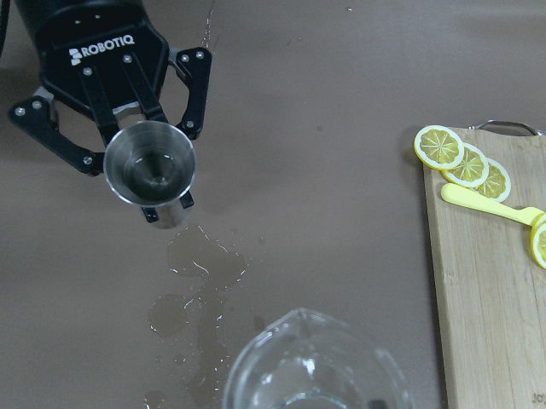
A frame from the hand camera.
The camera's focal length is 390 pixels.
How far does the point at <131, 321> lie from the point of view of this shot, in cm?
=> 38.2
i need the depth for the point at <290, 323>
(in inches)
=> 15.9
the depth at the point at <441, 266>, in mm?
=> 429
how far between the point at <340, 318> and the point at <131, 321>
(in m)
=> 0.210
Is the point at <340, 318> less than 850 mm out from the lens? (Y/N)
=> Y
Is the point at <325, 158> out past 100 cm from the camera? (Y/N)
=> N
